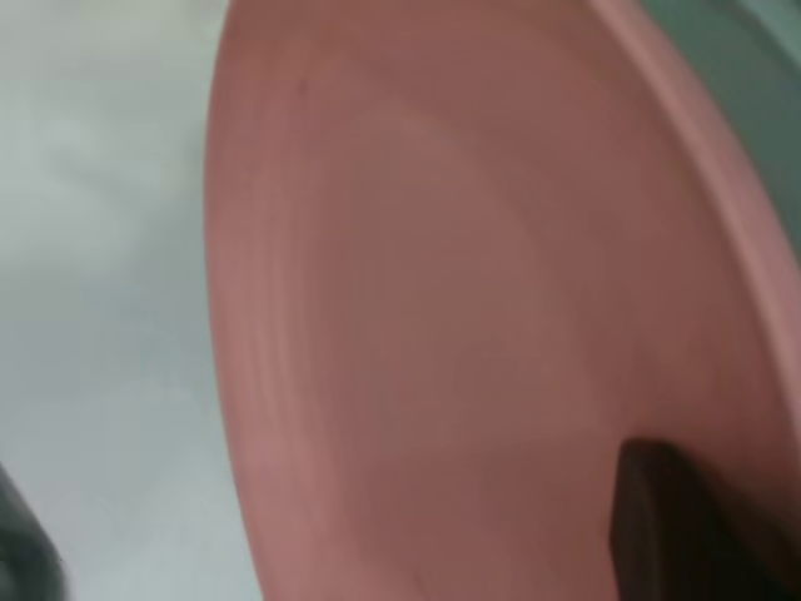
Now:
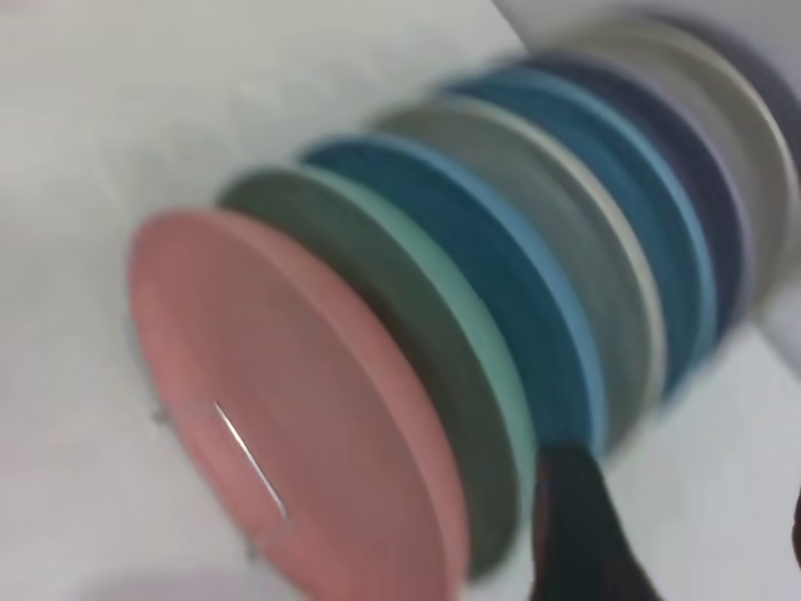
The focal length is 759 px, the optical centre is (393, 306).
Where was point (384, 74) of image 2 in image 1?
out of view
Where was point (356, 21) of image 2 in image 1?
out of view
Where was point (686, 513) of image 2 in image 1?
out of view
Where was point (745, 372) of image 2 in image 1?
out of view
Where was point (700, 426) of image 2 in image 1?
out of view
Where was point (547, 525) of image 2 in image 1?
on the gripper
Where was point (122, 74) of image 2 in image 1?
out of view
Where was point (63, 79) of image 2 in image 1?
out of view
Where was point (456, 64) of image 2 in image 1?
out of view
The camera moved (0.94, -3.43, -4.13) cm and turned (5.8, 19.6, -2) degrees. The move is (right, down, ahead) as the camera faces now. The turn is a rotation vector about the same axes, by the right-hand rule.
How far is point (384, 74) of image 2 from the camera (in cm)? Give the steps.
Match in image 1: out of view, so can't triangulate
Depth by eye ~ 51.6 cm
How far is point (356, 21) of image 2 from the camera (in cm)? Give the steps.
Match in image 1: out of view, so can't triangulate
Depth by eye ~ 52.0 cm
